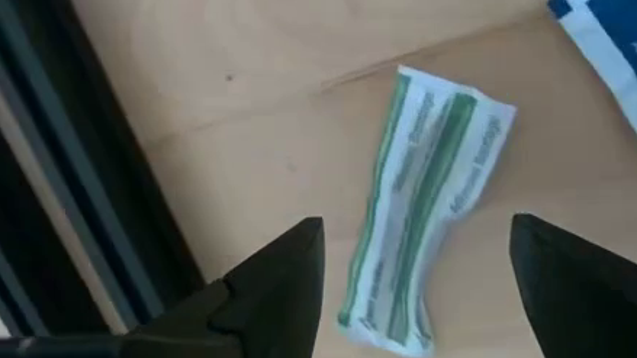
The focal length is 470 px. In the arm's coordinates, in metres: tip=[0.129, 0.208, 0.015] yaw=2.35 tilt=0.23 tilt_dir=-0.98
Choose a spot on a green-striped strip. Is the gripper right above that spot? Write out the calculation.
Green-striped strip: pixel (420, 210)
Spot straight below the gripper: (426, 192)
Gap right in the image ≈ -0.002 m
Gap up in the image ≈ -0.006 m
Image right, in the arm's axes = (cos(yaw), sin(yaw)) = (cos(2.35), sin(2.35)) = (-0.703, 0.711)
Image up, in the arm's axes = (-sin(yaw), cos(yaw)) = (-0.711, -0.703)
Move = gap right × image right + gap up × image up = -0.002 × (-0.703, 0.711) + (-0.006) × (-0.711, -0.703) = (0.006, 0.003) m
Goal = tip + move = (0.129, 0.208) + (0.006, 0.003) = (0.135, 0.211) m
Length of the move = √(0.006² + 0.003²) = 0.007 m
Lined up (within 0.02 m)? 0.007 < 0.02, so yes
